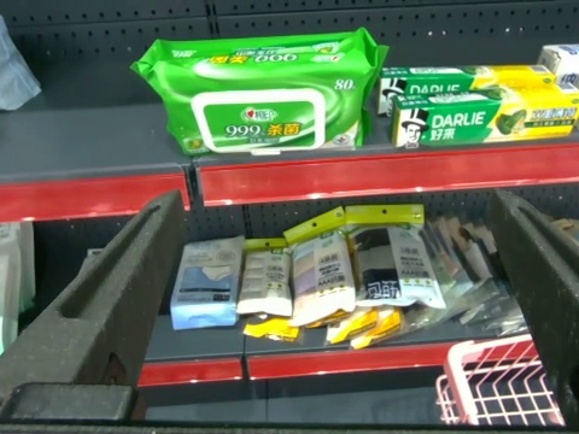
Prompt: the point at (443, 332) further than 50 centimetres from cam
Response: yep

Prompt: Please compute the straight-line distance between the point at (387, 207) and the green wipes pack at (262, 89). Round it. Tell me briefly.
Response: Roughly 53 centimetres in a straight line.

Prompt: Depth estimate for the point at (387, 207), please. Round it. Tell me briefly.
Response: 80 centimetres or so.

Prompt: If I'm looking through this camera, how far away is the green wipes pack at (262, 89)? Round it. Tell me briefly.
Response: I'd estimate 34 centimetres.

